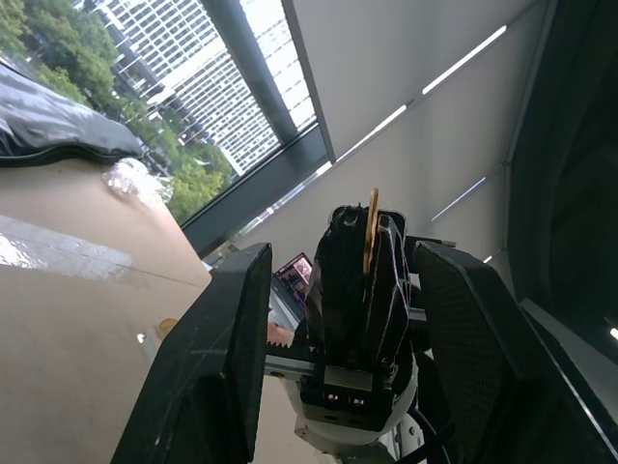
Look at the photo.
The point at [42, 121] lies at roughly 45.3 cm from the camera.
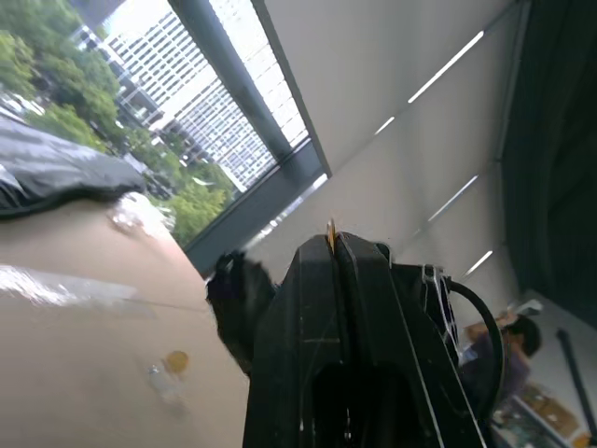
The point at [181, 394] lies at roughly 39.2 cm from the camera.
